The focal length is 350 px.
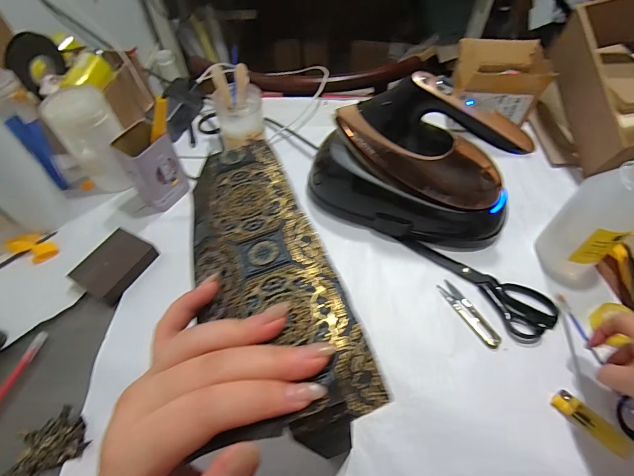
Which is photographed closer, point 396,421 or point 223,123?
point 396,421

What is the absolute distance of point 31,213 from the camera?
0.522 metres

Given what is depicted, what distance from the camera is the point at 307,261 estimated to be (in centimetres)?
21.6

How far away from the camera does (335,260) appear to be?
51.2 cm

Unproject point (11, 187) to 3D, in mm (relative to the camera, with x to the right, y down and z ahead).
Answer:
(-421, -70, 487)

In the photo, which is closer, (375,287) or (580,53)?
(375,287)

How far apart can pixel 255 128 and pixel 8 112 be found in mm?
357

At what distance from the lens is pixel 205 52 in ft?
5.460

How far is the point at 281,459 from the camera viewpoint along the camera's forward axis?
0.371m

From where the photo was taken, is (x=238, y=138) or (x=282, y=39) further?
(x=282, y=39)

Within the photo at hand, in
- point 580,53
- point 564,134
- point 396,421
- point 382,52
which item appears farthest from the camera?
point 382,52

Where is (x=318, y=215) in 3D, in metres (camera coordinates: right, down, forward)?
(0.003, -0.035, 0.570)

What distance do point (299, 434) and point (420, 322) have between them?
0.328 meters

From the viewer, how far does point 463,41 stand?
637 millimetres

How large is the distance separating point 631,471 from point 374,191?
0.439 meters

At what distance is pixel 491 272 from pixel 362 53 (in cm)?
179.8

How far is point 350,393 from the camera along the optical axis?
0.536 feet

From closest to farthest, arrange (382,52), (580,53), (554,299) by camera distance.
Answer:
(554,299) < (580,53) < (382,52)

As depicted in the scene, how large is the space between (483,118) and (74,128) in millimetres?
554

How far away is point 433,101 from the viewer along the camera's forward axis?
43.5cm

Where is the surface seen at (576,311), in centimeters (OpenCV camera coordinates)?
(33.3, 9.5, 45.2)

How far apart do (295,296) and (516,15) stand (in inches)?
78.45

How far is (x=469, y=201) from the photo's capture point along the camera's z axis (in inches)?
19.10
